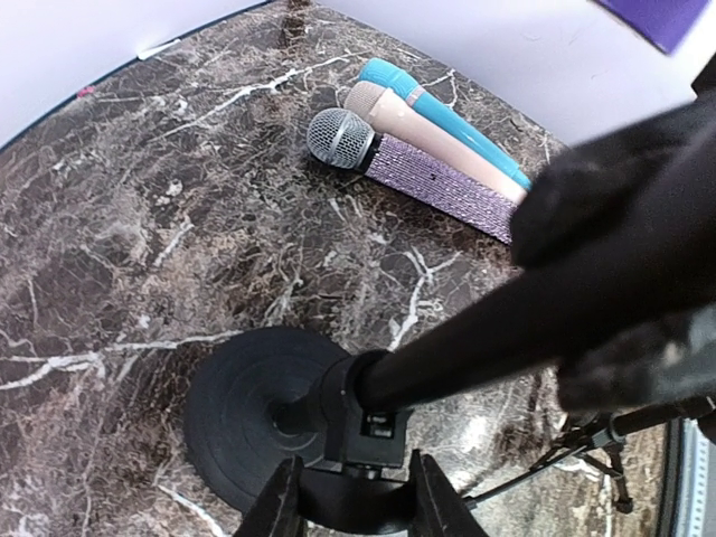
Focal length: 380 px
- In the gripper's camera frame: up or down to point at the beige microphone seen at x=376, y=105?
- Up.
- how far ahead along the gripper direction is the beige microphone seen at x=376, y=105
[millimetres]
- About 303 mm.
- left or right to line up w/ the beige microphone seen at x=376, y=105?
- Right.
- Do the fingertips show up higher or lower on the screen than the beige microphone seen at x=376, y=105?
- Lower.
